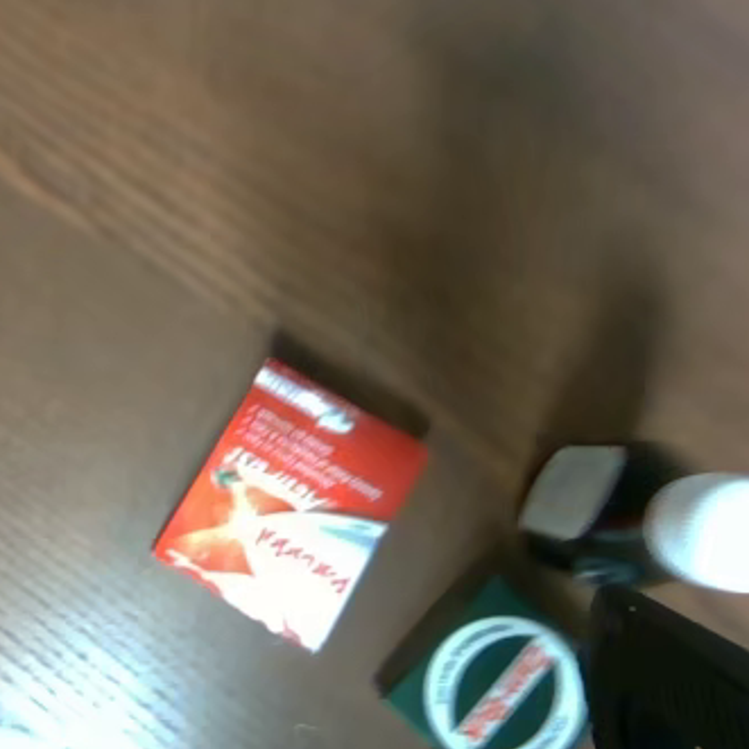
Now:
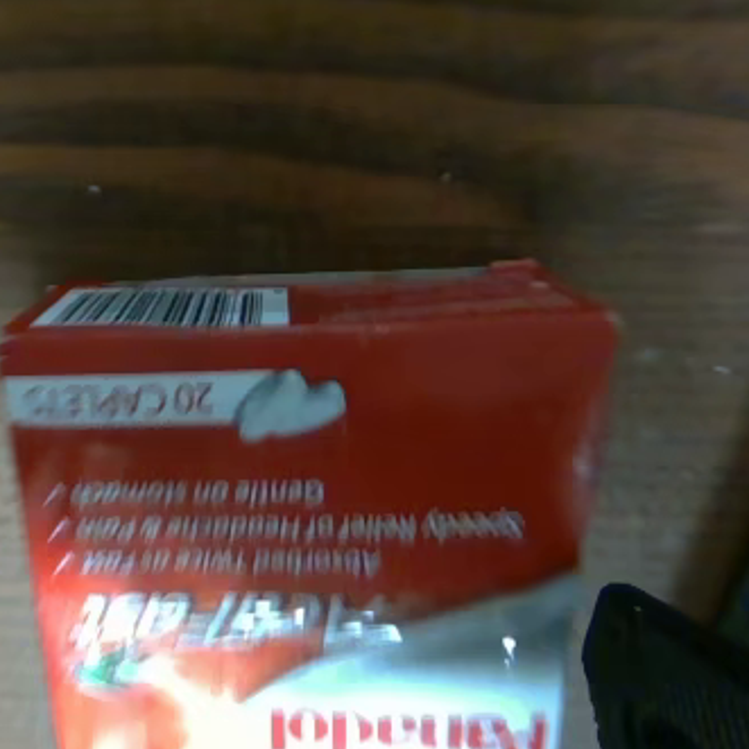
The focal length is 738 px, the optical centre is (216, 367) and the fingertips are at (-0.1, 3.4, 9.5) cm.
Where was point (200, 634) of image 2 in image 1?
[262, 481]
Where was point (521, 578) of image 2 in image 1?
[368, 515]
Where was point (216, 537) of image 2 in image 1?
[290, 449]
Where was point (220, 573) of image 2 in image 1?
[283, 462]
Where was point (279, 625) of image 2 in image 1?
[289, 492]
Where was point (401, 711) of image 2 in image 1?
[306, 548]
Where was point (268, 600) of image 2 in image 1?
[292, 480]
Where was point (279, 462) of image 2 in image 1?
[323, 436]
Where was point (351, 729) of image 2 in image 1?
[286, 548]
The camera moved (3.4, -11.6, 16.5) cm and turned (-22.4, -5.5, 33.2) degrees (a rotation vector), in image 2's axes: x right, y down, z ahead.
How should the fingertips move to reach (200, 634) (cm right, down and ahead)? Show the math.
Same point in image 1: (262, 481)
Lens distortion: small
Without the rotation = (262, 481) rotated by (22.4, 5.5, -33.2) degrees = (306, 137)
Parallax in y = 137 − 634 = -497 px
Pixels from centre = 137 − 367 = -230 px
Depth = (focal length × move down − pixels from centre × move ahead) ÷ parallax = (738 × (-11.6) − (-230) × 16.5) ÷ (-497) = (-8560.8 − (-3795)) ÷ (-497) = -4765.8 ÷ (-497) = 9.6 cm
Right of the camera = (x − centre x) × depth ÷ focal length = (200 − 216) × 9.6 ÷ 738 = -0.2 cm
Down from the camera = (y − centre y) × depth ÷ focal length = (634 − 367) × 9.6 ÷ 738 = 3.5 cm
From the fingertips = (right, down, depth) − fingertips = (-0.2, 3.5, 9.6) − (-0.1, 3.4, 9.5) = (-0.1, 0.1, 0.1) cm
Between the fingers? yes
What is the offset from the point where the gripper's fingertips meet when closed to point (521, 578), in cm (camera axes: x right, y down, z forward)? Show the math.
Same point in image 1: (368, 515)
Lens distortion: small
Without the rotation = (368, 515) rotated by (22.4, 5.5, -33.2) degrees = (420, 104)
Parallax in y = 104 − 578 = -474 px
Pixels from centre = 104 − 367 = -263 px
Depth = (focal length × move down − pixels from centre × move ahead) ÷ parallax = (738 × (-11.6) − (-263) × 16.5) ÷ (-474) = (-8560.8 − (-4339.5)) ÷ (-474) = -4221.3 ÷ (-474) = 8.9 cm
Right of the camera = (x − centre x) × depth ÷ focal length = (521 − 216) × 8.9 ÷ 738 = 3.7 cm
Down from the camera = (y − centre y) × depth ÷ focal length = (578 − 367) × 8.9 ÷ 738 = 2.5 cm
From the fingertips = (right, down, depth) − fingertips = (3.7, 2.5, 8.9) − (-0.1, 3.4, 9.5) = (3.8, -0.9, -0.6) cm
Between the fingers? maybe
